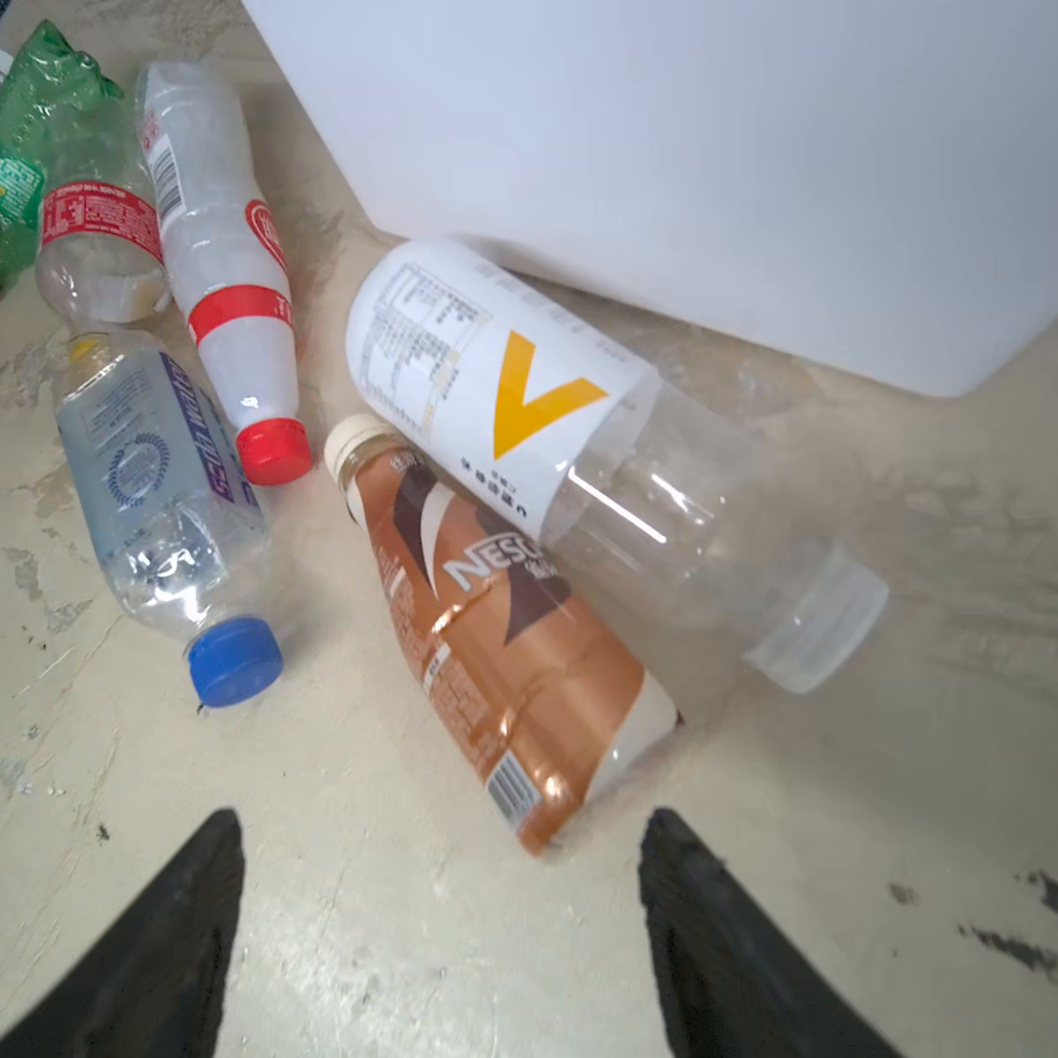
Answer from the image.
If the white-labelled bottle at 226,262 had to go to where the brown bottle at 555,711 is, what would the move be in the camera's left/right, up/down and forward/back directions? Roughly is fine.
right 127 mm, down 156 mm and back 107 mm
Does the white-labelled bottle at 226,262 have a width larger than 20 mm? (yes/no)
yes
Is a gripper opening of 95 mm too small to fit around the brown bottle at 555,711? (yes/no)
no
